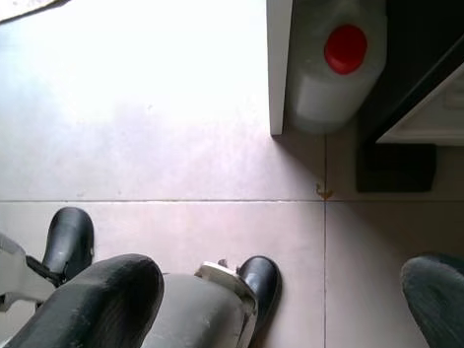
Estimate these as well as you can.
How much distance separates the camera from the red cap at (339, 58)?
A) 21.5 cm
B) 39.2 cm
B) 39.2 cm
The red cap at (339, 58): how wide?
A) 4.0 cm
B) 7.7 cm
A) 4.0 cm
